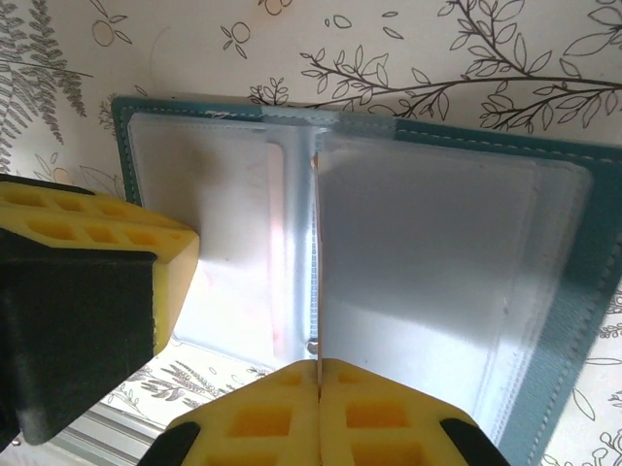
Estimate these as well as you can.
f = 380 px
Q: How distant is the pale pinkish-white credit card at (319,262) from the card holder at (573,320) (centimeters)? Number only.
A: 8.0
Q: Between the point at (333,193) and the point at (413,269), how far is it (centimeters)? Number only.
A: 3.5
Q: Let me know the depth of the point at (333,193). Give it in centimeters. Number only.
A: 12.1
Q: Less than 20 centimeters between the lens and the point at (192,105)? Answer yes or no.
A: yes
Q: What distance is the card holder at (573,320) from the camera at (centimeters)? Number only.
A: 11.3
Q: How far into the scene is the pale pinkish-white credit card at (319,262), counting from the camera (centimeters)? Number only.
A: 13.0
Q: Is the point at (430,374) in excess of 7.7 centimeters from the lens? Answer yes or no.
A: yes
